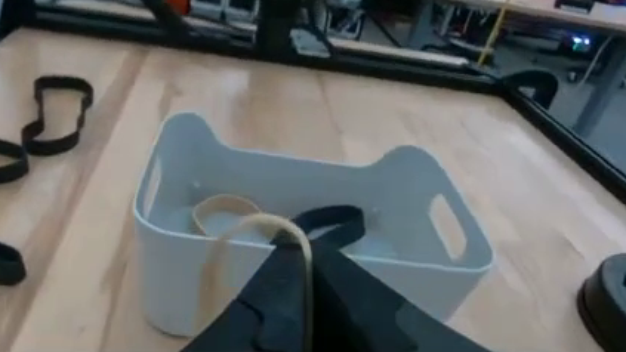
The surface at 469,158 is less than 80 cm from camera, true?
yes

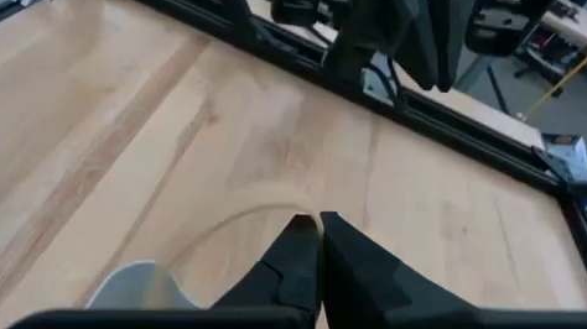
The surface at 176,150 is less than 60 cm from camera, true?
yes

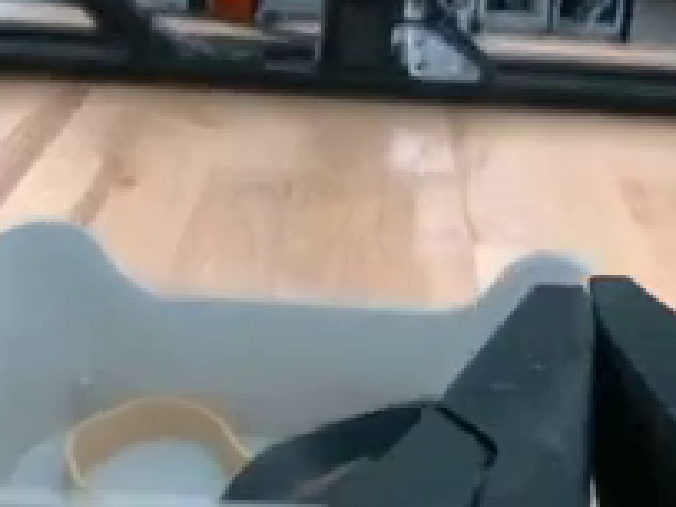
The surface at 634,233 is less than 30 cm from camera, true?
no

